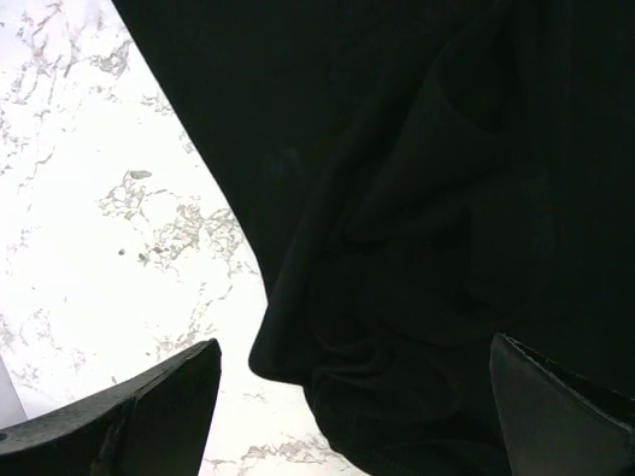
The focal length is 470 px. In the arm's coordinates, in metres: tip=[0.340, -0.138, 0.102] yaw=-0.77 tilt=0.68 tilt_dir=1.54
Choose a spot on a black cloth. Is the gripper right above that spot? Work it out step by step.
Black cloth: at (446, 174)
Where the gripper would land: (431, 279)
Offset right in the picture ≈ 0.011 m
Offset up in the picture ≈ 0.049 m
Picture right, in the arm's axes = (cos(yaw), sin(yaw)) = (cos(-0.77), sin(-0.77)) = (0.718, -0.696)
Picture up, in the arm's axes = (-sin(yaw), cos(yaw)) = (0.696, 0.718)
Move = offset right × picture right + offset up × picture up = 0.011 × (0.718, -0.696) + 0.049 × (0.696, 0.718) = (0.042, 0.028) m
Goal = tip + move = (0.340, -0.138) + (0.042, 0.028) = (0.382, -0.110) m
Distance to move = √(0.042² + 0.028²) = 0.050 m
Lined up (within 0.02 m)? 0.050 ≥ 0.02, so no
